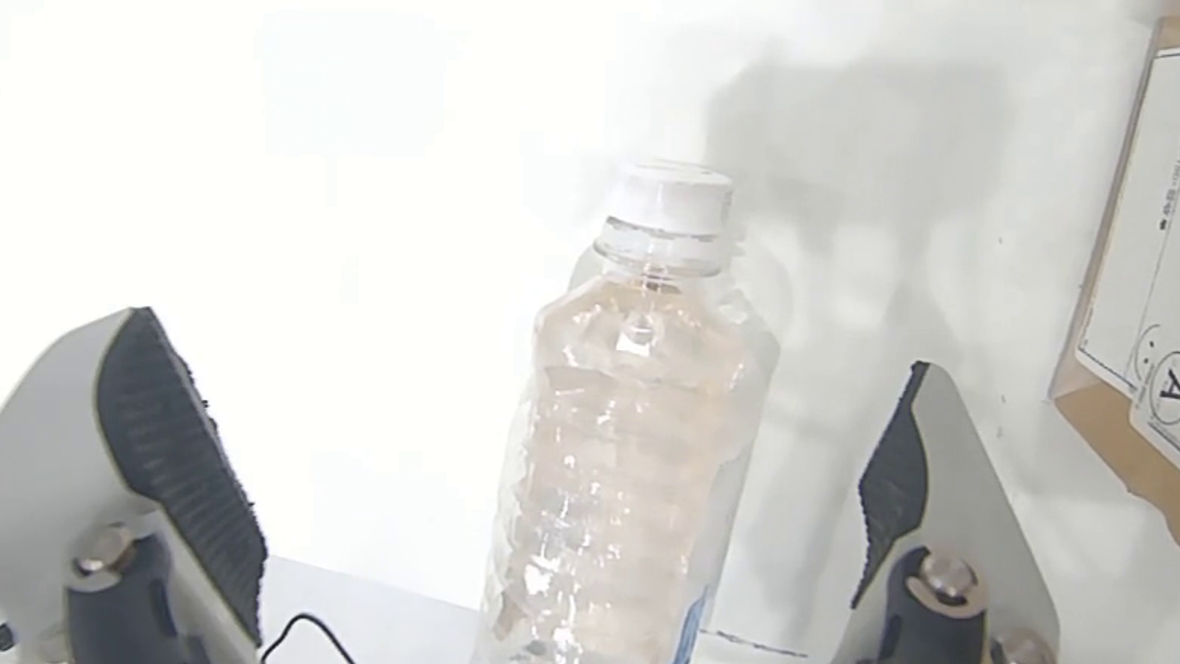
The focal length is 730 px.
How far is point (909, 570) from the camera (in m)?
0.089
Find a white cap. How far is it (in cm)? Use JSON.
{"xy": [665, 196], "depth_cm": 16.1}
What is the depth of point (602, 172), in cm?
20.5
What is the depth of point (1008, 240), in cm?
18.5
